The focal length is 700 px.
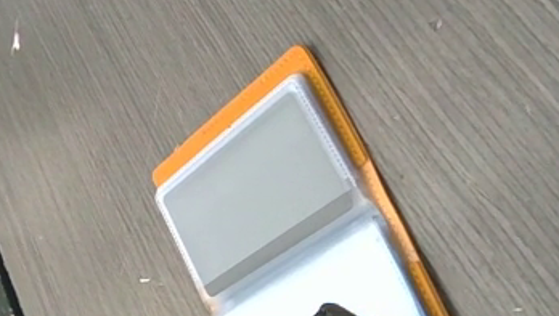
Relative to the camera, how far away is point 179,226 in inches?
12.67

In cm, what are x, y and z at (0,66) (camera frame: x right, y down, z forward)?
(-18.6, -6.3, 44.9)

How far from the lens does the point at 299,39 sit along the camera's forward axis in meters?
0.304

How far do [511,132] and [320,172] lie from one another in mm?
68

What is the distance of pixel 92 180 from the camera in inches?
15.14

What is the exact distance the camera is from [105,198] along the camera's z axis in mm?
377

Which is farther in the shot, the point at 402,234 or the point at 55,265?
the point at 55,265

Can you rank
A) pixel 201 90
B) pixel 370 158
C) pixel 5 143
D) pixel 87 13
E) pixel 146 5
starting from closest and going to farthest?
1. pixel 370 158
2. pixel 201 90
3. pixel 146 5
4. pixel 87 13
5. pixel 5 143

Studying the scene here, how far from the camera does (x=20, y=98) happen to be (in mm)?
433

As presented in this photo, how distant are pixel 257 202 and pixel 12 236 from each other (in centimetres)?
21.9

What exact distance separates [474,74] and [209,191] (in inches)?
4.62

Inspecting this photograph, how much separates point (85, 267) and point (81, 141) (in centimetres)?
7.3

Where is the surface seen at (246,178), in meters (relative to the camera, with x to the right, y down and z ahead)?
(-0.015, 0.009, 0.299)

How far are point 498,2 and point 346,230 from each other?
9.3cm

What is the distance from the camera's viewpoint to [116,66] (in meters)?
0.374

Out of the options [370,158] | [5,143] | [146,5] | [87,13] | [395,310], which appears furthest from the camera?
[5,143]

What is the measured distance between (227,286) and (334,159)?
0.077 metres

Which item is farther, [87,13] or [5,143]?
[5,143]

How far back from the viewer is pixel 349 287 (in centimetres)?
26.8

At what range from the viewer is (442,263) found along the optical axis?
0.262m

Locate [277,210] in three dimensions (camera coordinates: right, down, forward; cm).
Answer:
(-0.2, 2.2, 29.1)

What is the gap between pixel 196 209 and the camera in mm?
316
